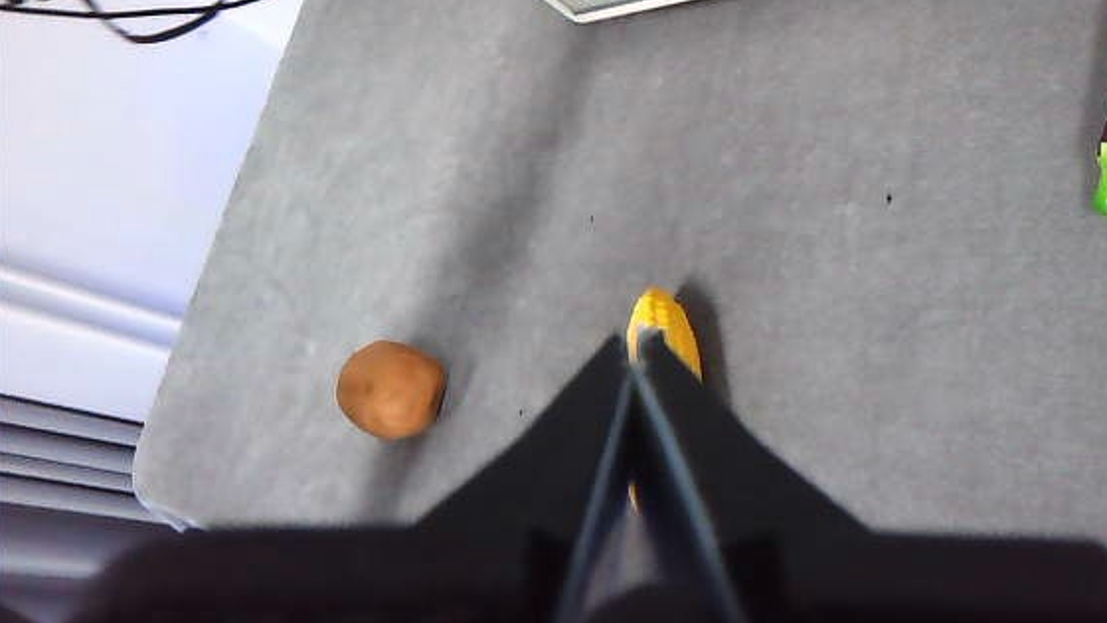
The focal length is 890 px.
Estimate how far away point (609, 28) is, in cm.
67.9
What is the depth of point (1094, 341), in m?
0.39
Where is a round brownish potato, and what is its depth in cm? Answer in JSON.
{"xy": [392, 386], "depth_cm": 59.8}
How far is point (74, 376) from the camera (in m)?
1.42
